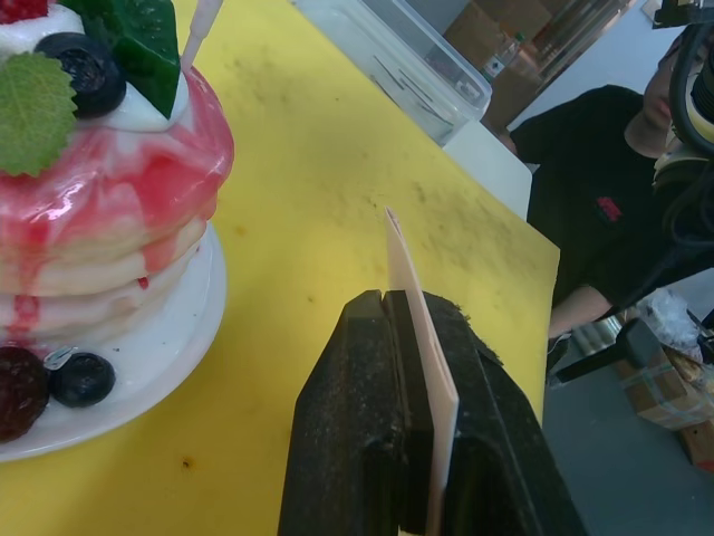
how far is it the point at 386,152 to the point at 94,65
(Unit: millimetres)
Straight line: 229 mm.
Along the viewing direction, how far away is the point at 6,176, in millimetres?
It's about 66 mm away.
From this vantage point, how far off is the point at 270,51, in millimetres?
269 mm, roughly.
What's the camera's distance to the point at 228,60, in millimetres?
Somewhere near 234 mm.
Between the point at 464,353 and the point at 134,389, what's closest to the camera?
The point at 464,353, it seems.
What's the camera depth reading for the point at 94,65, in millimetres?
I'd estimate 69 mm.
